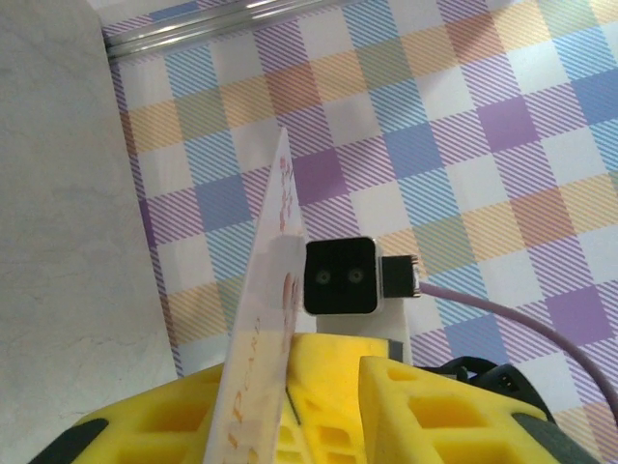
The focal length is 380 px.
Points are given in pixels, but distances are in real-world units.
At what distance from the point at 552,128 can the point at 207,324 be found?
2.315 feet

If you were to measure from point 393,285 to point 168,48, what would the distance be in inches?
28.22

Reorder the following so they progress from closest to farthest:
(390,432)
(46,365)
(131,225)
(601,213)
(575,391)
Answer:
(390,432), (46,365), (131,225), (575,391), (601,213)

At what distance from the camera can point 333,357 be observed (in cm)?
11.6

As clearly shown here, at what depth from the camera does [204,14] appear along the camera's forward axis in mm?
706

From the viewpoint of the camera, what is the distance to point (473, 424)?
6.4 centimetres

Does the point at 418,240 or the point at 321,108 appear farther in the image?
the point at 321,108

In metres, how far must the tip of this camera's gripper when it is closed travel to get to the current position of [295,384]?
0.018

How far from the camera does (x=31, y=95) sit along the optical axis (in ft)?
1.317

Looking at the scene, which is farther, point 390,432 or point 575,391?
point 575,391

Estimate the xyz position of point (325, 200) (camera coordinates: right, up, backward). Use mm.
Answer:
(40, 58, -675)

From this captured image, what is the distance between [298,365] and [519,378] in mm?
183

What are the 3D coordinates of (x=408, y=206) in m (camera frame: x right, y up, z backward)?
(0.185, 0.047, -0.667)

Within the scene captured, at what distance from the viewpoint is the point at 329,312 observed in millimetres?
200

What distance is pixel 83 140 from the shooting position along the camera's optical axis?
48.6cm

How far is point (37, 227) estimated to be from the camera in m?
0.355

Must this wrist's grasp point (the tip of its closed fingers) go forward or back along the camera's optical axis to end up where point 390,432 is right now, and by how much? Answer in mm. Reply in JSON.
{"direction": "back", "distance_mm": 30}

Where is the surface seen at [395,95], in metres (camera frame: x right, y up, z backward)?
(0.170, 0.255, -0.700)

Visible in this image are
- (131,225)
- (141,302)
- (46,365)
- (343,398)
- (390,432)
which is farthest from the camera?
(131,225)

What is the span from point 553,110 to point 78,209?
0.781 metres

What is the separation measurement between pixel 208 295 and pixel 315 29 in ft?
1.770

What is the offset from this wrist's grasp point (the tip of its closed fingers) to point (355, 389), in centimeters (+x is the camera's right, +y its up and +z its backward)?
(1.5, -1.2, -2.1)

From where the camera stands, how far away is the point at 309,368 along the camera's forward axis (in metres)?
0.111

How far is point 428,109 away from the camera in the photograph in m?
0.693

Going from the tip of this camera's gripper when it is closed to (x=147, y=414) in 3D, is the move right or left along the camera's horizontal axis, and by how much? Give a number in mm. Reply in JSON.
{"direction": "left", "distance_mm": 28}

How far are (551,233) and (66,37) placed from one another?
0.812m

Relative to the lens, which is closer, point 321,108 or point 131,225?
point 131,225
